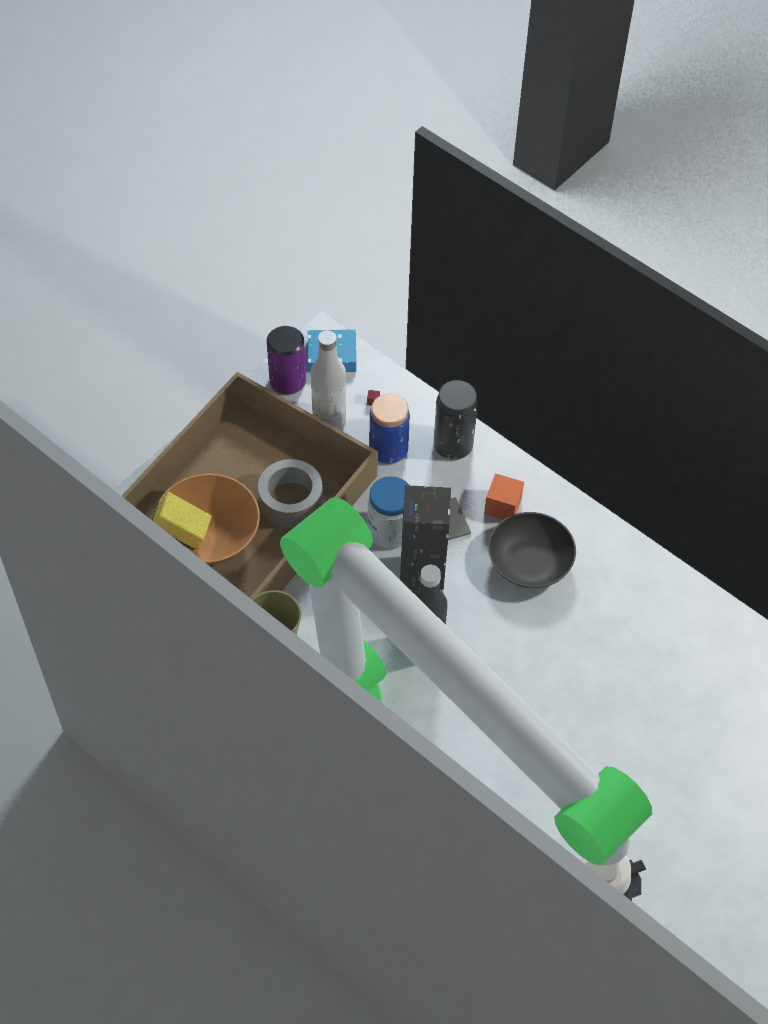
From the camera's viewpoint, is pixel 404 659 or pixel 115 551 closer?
pixel 115 551

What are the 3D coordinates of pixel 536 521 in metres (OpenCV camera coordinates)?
(0.258, 0.016, 2.719)

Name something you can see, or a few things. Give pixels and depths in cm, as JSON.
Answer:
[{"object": "jar", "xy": [455, 420], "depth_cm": 271.0}, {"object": "bowl", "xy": [532, 549], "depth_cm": 271.1}]

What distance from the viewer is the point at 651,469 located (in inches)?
121.69

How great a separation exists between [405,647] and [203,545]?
0.682m

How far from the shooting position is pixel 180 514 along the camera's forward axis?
2.648 meters

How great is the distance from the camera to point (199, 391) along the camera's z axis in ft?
11.997

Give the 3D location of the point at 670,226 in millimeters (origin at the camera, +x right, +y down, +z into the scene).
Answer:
(706, -703, 3953)

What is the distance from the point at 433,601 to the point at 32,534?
61.5 centimetres

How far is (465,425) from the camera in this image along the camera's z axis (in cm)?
272.7

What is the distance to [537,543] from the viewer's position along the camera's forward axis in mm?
2718

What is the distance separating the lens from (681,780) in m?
2.491

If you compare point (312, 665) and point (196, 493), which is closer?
point (312, 665)

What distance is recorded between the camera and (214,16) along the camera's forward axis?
14.259ft

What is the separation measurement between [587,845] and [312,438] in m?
1.031

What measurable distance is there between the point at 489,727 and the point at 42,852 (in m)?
1.307

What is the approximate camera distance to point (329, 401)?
9.063ft

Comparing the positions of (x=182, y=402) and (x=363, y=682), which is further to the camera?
(x=182, y=402)
